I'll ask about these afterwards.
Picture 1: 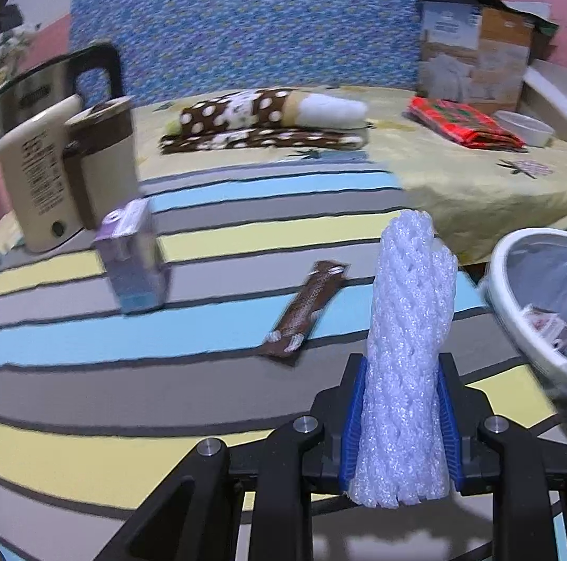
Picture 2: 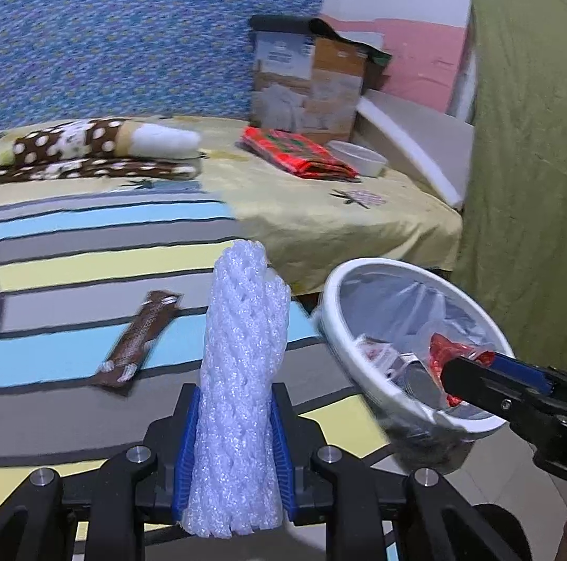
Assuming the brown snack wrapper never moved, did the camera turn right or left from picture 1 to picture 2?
right
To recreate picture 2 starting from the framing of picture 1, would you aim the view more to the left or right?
right
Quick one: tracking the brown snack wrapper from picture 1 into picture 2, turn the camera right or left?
left
